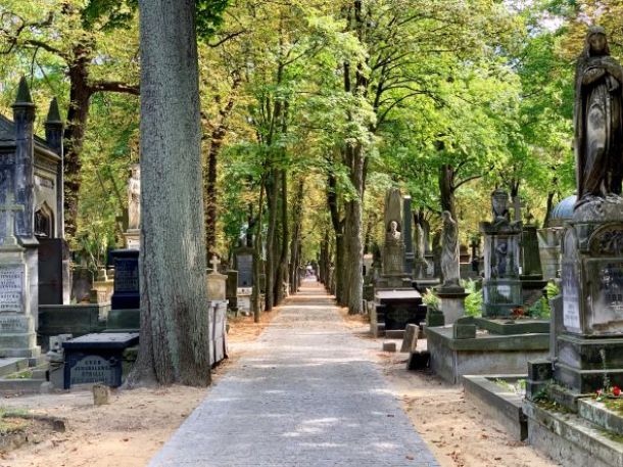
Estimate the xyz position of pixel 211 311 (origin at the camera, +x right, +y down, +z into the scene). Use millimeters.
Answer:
(-1849, 1442, 13852)

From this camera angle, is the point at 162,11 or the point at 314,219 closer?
the point at 162,11

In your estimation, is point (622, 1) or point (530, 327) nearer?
point (530, 327)

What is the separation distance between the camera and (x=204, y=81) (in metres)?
21.4

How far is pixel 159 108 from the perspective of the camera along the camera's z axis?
1099 centimetres

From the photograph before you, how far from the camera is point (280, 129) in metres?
26.6

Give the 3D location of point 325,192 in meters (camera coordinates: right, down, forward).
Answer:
(0.70, -2.06, 37.62)

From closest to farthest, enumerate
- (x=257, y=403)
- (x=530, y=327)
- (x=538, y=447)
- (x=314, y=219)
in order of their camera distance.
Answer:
(x=538, y=447)
(x=257, y=403)
(x=530, y=327)
(x=314, y=219)

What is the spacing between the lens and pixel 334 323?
24.2 metres

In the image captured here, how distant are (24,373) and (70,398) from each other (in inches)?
95.3

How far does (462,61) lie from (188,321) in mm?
16737

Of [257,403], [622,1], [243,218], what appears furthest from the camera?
[243,218]

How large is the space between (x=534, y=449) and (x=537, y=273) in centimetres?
1272

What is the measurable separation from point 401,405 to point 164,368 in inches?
141

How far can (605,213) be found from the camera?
6.83m

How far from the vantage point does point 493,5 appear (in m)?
22.8

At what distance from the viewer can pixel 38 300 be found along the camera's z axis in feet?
54.4

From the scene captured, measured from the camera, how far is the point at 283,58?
920 inches

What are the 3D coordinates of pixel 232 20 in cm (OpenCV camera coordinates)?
(-219, -588, 2064)

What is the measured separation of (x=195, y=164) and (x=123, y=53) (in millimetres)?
11285

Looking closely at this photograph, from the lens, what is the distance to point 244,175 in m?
27.8

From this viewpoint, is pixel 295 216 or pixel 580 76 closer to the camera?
pixel 580 76

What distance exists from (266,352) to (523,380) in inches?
319
